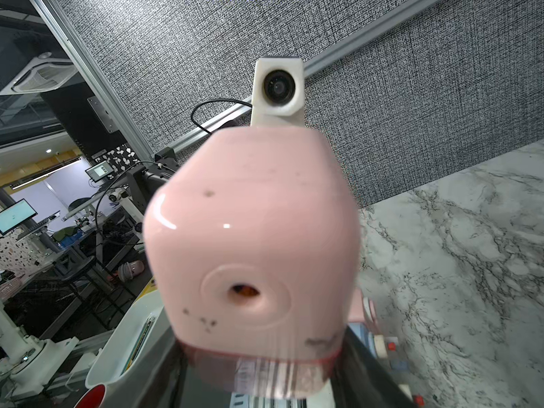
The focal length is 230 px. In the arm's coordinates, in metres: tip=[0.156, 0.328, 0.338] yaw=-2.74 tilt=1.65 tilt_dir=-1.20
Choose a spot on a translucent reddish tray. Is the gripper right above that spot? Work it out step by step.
Translucent reddish tray: at (259, 371)
Spot straight below the gripper: below the picture
Error right in the picture: about 0.004 m
Error up in the picture: about -0.023 m, ignoring height (the point only appears above the landing spot because of the viewpoint)
Picture right, in the arm's axes = (cos(yaw), sin(yaw)) = (cos(-2.74), sin(-2.74)) = (-0.920, -0.391)
Picture up, in the arm's axes = (-sin(yaw), cos(yaw)) = (0.391, -0.920)
Move = error right * picture right + error up * picture up = 0.004 * (-0.920, -0.391) + (-0.023) * (0.391, -0.920) = (-0.013, 0.020) m
New position = tip + move = (0.156, 0.328) + (-0.013, 0.020) = (0.143, 0.348) m
Distance to move = sqrt((-0.013)^2 + 0.020^2) = 0.024 m
Lined up (within 0.02 m)? 0.024 >= 0.02, so no
